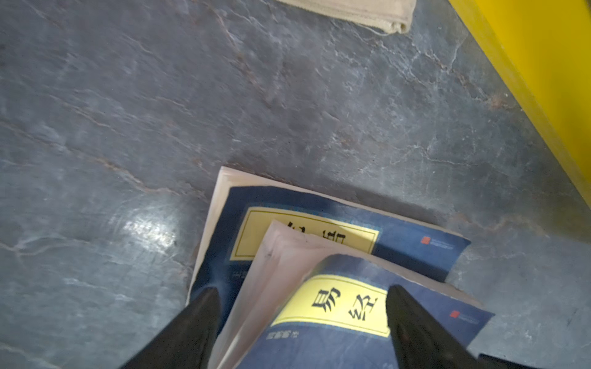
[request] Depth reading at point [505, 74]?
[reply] 176 mm
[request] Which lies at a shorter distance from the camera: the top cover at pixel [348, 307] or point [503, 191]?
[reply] the top cover at pixel [348, 307]
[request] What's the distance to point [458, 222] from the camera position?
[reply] 187 mm
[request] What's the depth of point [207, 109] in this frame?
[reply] 111 mm
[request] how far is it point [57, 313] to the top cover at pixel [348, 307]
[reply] 152 mm
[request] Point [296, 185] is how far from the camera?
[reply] 132 mm
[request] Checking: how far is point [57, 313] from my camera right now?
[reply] 101 mm
